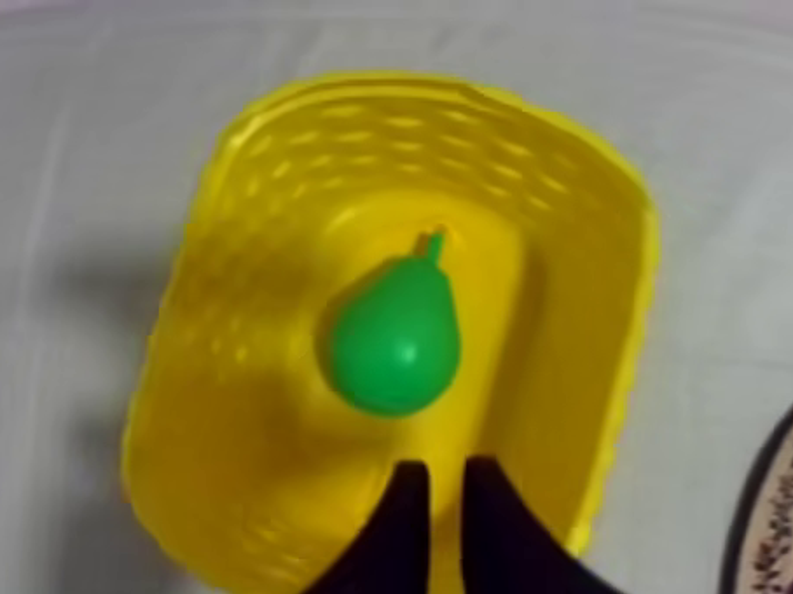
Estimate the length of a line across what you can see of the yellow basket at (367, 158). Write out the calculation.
True span ≈ 19.4 cm
Edge pixels: (164, 293), (620, 413)
Span in the image = √((620 − 164)² + (413 − 293)²) = 472 px
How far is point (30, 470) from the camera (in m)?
0.364
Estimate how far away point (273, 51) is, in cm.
40.7
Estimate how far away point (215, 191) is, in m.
0.281
